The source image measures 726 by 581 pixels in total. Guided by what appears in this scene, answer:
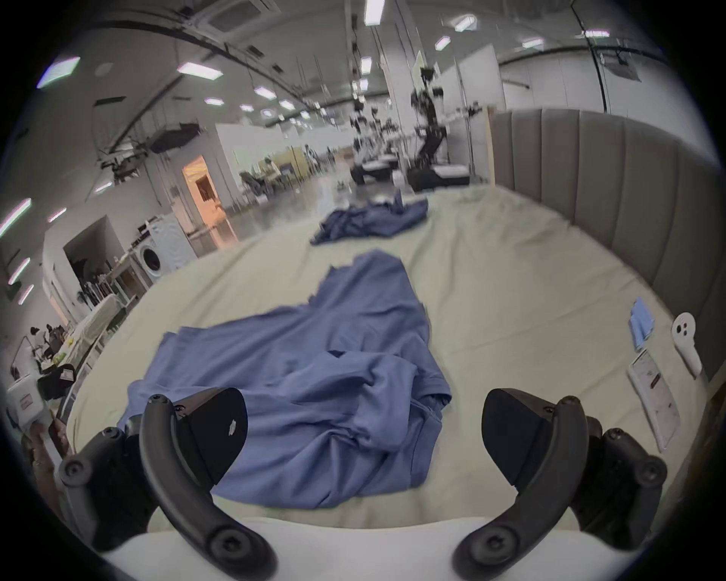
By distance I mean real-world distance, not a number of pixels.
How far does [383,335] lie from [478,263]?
24.4 centimetres

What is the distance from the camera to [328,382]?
0.707 ft

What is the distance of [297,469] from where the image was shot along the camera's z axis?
171 millimetres

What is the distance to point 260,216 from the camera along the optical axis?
4.036 metres

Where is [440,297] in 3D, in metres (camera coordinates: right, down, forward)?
(0.127, 0.011, 0.337)

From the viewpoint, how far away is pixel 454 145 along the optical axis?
9.830 ft

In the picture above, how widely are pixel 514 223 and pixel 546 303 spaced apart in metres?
0.316

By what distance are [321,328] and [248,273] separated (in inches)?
15.22

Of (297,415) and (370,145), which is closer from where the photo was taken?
(297,415)

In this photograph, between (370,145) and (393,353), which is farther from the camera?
(370,145)

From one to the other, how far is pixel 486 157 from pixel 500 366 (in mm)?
3156

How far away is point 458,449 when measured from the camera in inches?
6.45

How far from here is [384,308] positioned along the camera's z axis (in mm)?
334

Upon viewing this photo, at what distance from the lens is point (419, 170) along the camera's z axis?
6.835 ft

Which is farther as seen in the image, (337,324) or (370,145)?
(370,145)

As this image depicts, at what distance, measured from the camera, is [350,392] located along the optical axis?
217 mm

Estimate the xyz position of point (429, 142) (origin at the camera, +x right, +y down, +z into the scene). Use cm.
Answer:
(74.1, -164.8, 194.1)

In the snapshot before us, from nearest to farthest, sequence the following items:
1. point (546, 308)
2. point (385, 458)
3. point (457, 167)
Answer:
point (385, 458)
point (546, 308)
point (457, 167)

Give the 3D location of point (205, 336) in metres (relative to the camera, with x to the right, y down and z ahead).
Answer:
(-0.353, 0.102, 0.392)

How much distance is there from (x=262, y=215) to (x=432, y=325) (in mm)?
4573

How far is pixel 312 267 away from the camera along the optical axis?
0.515m

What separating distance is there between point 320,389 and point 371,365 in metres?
0.062

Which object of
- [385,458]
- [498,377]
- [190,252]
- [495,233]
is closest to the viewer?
[385,458]
